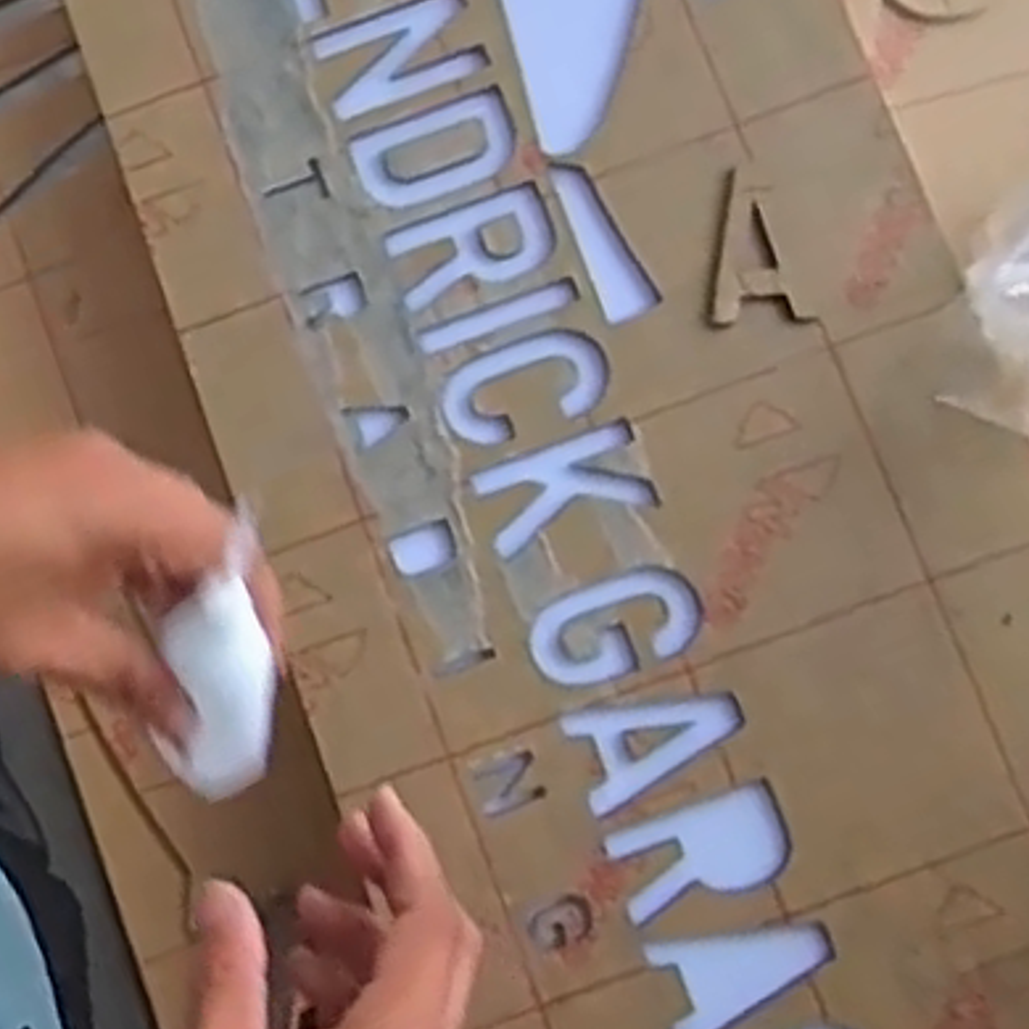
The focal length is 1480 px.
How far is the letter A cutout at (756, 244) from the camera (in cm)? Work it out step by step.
Opposite edges: (736, 167), (736, 324)
True span ≈ 6.3 cm
Apparent span = 324 - 167 = 157 px
Depth = focal length * true span / apparent span = 1480 * 6.3 / 157 = 59.4 cm
